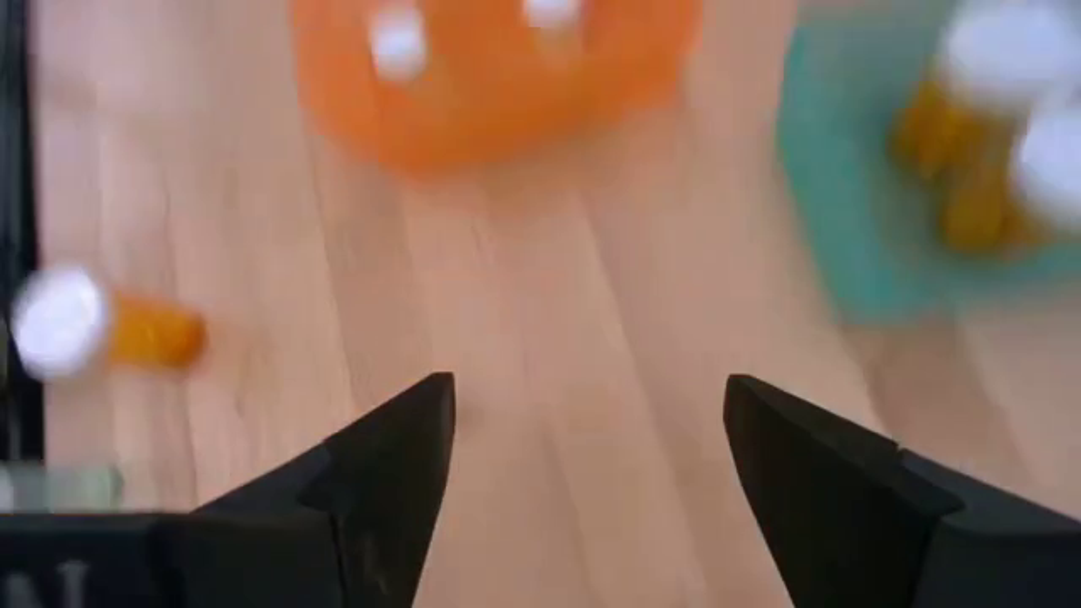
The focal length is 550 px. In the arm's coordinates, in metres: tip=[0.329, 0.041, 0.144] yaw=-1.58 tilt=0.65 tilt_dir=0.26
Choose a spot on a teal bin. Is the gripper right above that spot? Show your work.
Teal bin: at (865, 210)
Where the gripper would land: (626, 431)
Gap right in the image ≈ 0.117 m
Gap up in the image ≈ 0.102 m
Image right, in the arm's axes = (cos(yaw), sin(yaw)) = (cos(-1.58), sin(-1.58)) = (-0.009, -1.000)
Image up, in the arm's axes = (-sin(yaw), cos(yaw)) = (1.000, -0.009)
Move = gap right · image right + gap up · image up = 0.117 · (-0.009, -1.000) + 0.102 · (1.000, -0.009) = (0.101, -0.118) m
New position = tip + move = (0.329, 0.041) + (0.101, -0.118) = (0.430, -0.077) m
Distance to move = √(0.101² + (-0.118)²) = 0.155 m
Lined up (within 0.02 m)? 0.155 ≥ 0.02, so no
